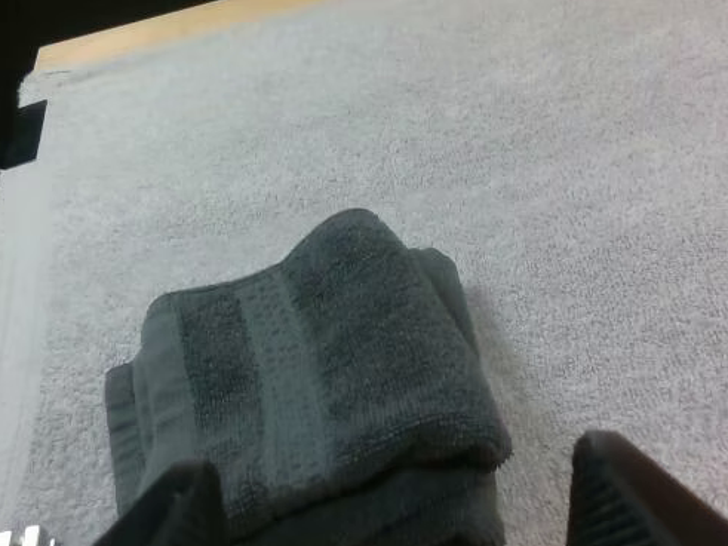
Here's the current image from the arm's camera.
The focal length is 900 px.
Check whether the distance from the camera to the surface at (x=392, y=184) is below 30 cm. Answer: no
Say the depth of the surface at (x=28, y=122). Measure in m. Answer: 0.740 m
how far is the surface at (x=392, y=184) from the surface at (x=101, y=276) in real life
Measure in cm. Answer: 19.2 cm
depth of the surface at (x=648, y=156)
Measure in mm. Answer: 510 mm
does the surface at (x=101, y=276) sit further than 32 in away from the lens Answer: no
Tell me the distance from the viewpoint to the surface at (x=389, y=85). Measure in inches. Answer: 24.9 in
